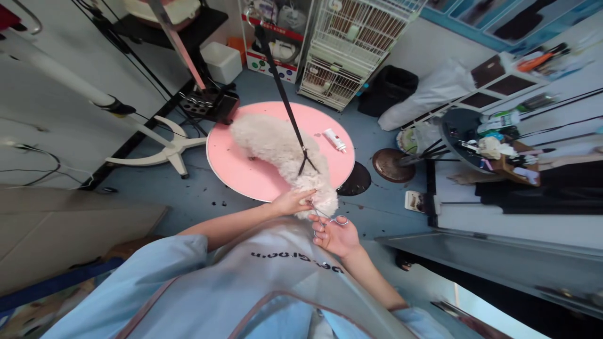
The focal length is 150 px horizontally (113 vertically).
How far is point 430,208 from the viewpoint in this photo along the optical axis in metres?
1.74

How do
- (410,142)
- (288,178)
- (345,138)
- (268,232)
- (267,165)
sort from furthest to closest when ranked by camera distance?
1. (410,142)
2. (345,138)
3. (267,165)
4. (288,178)
5. (268,232)

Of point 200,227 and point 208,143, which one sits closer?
point 200,227

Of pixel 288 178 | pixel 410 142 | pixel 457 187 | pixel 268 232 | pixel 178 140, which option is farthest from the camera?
pixel 410 142

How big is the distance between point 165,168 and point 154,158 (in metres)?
0.15

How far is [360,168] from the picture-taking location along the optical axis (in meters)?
1.06

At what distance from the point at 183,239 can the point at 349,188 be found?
0.90 meters

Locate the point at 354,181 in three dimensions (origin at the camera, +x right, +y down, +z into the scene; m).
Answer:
(0.388, 0.084, 1.005)

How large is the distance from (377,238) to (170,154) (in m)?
2.31

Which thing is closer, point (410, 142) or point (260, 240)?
point (260, 240)

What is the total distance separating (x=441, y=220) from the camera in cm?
170.1

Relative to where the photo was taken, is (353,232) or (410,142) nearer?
(353,232)

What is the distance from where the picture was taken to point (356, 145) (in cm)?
187.8

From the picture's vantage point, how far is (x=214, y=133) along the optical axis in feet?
2.31

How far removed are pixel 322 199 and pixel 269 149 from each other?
0.26 meters

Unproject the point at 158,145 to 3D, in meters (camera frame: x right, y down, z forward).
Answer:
(-1.230, -0.312, 1.299)

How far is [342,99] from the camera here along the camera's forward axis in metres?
1.72

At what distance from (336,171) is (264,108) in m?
0.59

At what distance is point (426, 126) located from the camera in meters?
1.86

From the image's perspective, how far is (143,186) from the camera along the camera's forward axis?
134.6 centimetres

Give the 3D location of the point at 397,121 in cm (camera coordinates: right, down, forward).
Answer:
(123.5, -82.7, 182.4)

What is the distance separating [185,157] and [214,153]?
1.11 meters

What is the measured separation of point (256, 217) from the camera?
373 mm
